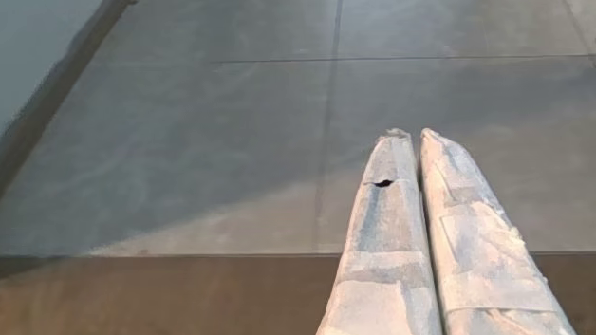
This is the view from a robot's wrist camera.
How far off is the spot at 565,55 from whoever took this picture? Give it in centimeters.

Roughly 141.4cm

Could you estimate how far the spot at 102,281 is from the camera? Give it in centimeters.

Roughly 102.4cm

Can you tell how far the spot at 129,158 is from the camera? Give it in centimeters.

Roughly 126.3cm

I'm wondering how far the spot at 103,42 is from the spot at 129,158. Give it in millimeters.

Roughly 514mm

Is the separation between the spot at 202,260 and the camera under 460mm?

No

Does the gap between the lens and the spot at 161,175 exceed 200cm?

No

